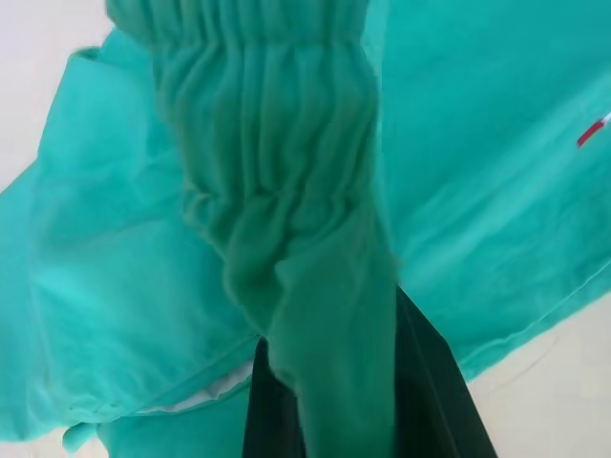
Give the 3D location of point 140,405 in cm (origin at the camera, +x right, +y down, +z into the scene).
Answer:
(-5.1, 5.4, 11.4)

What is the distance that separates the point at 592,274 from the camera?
0.503 ft

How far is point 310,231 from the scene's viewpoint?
6.4 centimetres

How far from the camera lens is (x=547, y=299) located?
17.0cm

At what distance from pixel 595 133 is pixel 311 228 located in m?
0.141

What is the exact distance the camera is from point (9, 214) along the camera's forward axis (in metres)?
0.153

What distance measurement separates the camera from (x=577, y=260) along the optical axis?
160mm

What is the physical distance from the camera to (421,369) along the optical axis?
0.063m

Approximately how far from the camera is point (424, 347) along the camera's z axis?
2.61 inches

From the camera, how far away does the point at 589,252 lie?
153 mm

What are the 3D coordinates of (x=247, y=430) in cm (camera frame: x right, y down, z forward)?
(-1.0, 3.3, 6.1)

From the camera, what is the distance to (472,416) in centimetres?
5.7

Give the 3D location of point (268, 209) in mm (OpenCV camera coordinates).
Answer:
(-6, -3, 64)
